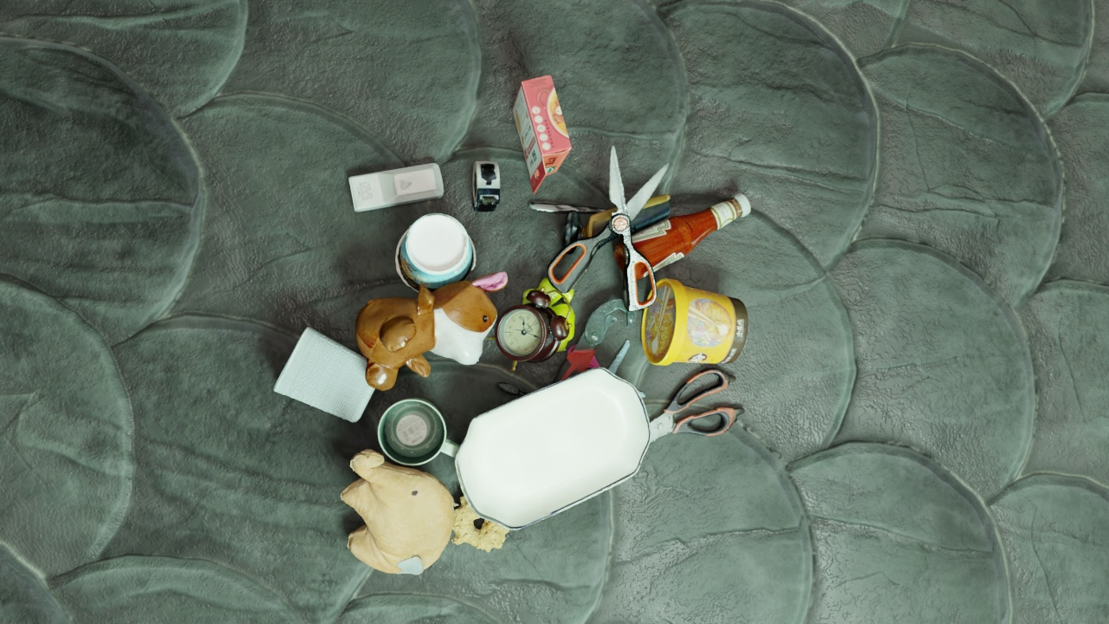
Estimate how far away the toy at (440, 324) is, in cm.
100.8
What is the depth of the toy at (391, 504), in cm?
99.0
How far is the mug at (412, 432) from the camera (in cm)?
103.2
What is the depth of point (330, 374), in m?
0.987
